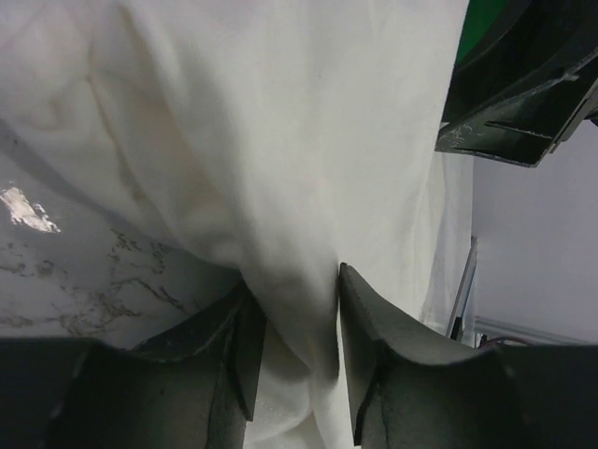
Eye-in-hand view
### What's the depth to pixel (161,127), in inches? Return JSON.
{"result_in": 4}

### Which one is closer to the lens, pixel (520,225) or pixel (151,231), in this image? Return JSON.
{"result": "pixel (151,231)"}

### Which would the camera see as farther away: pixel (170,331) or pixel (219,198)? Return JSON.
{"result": "pixel (219,198)"}

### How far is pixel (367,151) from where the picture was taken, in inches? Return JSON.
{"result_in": 7}

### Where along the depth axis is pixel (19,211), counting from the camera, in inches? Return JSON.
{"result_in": 3}

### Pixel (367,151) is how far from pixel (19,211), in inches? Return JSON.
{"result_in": 6}

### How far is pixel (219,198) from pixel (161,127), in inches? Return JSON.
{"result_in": 1}

